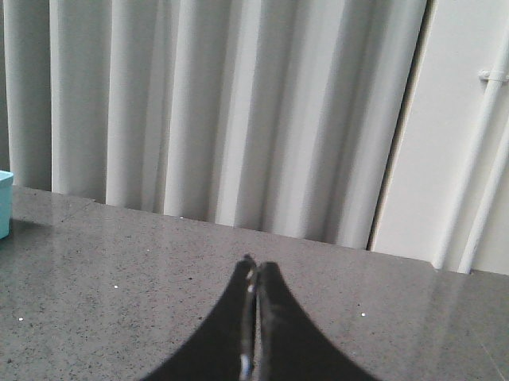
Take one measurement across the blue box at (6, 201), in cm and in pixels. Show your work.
Real size ≈ 10.3 cm
Opposite edges: (6, 171), (6, 235)
Size in the image = 235 - 171 = 64 px
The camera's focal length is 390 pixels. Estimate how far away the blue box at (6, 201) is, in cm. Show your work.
Distance = focal length * real size / size in the image = 390 * 10.3 / 64 = 62.8 cm
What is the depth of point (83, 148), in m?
0.807
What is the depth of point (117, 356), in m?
0.423
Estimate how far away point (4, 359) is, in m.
0.397
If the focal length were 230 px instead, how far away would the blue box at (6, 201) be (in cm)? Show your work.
Distance = focal length * real size / size in the image = 230 * 10.3 / 64 = 37.0 cm
